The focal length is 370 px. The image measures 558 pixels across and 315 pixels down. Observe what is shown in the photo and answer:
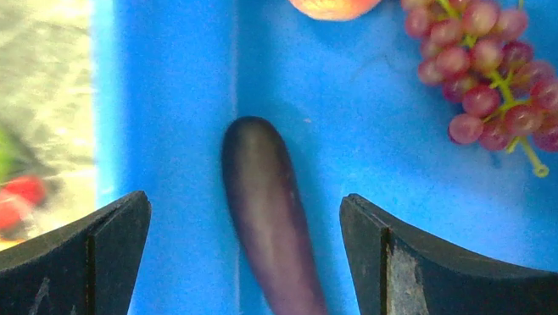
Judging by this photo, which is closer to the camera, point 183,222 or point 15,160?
point 183,222

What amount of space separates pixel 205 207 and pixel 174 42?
10.1cm

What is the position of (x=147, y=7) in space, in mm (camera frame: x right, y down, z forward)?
(-63, -72, 171)

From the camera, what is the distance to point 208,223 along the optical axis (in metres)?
0.234

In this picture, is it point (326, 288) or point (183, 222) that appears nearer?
point (183, 222)

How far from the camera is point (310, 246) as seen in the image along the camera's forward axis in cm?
25.2

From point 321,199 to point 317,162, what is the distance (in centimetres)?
2.7

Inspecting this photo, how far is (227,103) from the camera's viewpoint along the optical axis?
254mm

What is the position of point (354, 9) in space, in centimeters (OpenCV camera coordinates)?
(4.6, -9.1, 22.8)

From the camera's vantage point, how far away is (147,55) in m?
0.174

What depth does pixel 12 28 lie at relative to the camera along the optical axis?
0.308 meters

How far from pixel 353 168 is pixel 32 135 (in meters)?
0.275

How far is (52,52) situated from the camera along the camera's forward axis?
303 millimetres

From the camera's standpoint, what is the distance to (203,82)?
0.731 ft

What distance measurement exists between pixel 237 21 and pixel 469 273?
0.234 metres

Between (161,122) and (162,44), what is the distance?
40 mm

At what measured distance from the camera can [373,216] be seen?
11.3 centimetres

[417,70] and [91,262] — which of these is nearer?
[91,262]

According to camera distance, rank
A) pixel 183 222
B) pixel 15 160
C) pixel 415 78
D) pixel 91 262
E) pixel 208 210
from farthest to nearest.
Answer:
pixel 15 160 → pixel 415 78 → pixel 208 210 → pixel 183 222 → pixel 91 262

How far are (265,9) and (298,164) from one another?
0.380 ft

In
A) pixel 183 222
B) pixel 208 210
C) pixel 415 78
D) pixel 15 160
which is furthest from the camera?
pixel 15 160

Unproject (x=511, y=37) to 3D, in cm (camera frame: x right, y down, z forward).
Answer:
(13.7, -7.1, 22.2)

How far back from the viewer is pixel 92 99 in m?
0.300
